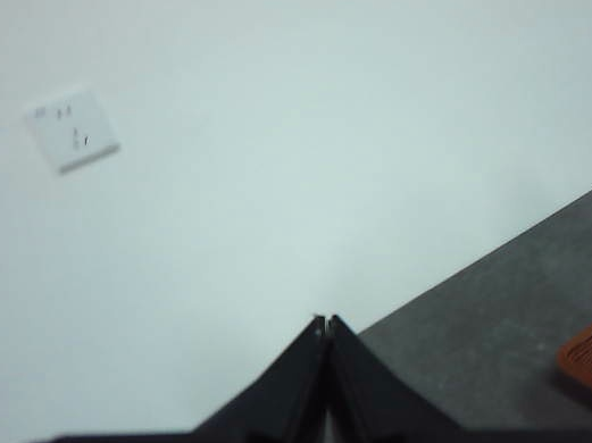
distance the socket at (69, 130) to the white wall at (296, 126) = 326 mm
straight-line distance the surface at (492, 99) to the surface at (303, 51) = 383 mm
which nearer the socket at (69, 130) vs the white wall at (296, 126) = the socket
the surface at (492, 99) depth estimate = 953 mm
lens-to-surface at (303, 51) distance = 815 mm
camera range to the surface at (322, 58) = 827 mm
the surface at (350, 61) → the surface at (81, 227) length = 485 mm
